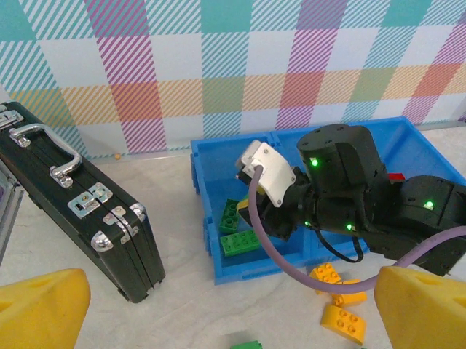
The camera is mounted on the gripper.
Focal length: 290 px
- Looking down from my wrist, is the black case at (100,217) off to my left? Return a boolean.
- true
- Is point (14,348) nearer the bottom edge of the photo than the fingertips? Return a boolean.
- True.
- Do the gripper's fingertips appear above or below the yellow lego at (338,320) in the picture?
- The gripper's fingertips appear above the yellow lego at (338,320) in the picture.
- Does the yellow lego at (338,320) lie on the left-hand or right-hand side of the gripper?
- Right, that's it.
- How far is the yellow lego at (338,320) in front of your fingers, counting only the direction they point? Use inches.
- Estimated 8.6 inches.
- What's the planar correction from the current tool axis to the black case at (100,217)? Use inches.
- You'd move 5.2 inches left and 3.8 inches down.
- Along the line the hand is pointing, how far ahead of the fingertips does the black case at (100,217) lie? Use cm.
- The black case at (100,217): 17.7 centimetres.
